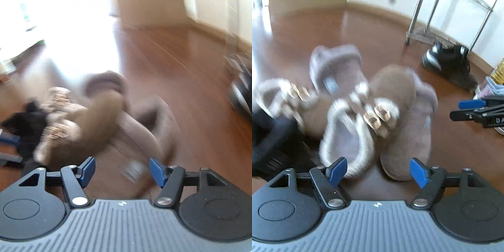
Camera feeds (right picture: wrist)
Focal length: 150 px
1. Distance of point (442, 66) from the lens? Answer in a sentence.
Point (442, 66) sits about 0.522 m away.
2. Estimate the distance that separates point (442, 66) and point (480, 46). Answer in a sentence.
It comes to 0.496 m.
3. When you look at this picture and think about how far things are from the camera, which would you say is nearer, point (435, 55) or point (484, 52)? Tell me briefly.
Point (435, 55), I think.
